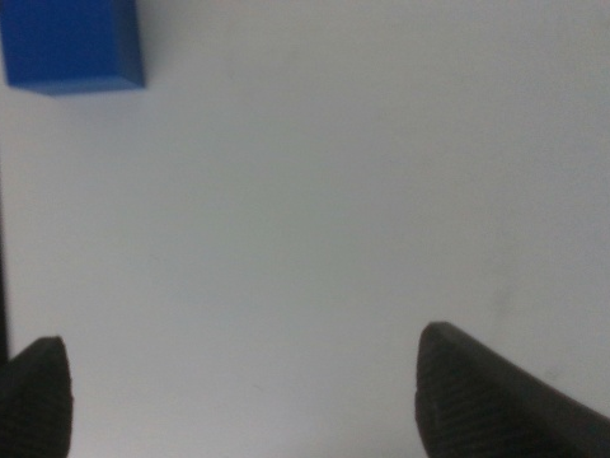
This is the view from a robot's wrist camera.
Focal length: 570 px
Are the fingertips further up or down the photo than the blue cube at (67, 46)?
down
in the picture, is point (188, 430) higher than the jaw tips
no
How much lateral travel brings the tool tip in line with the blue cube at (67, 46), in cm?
7.0 cm to the left
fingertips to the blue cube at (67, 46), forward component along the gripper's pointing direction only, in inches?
approximately 5.9 in
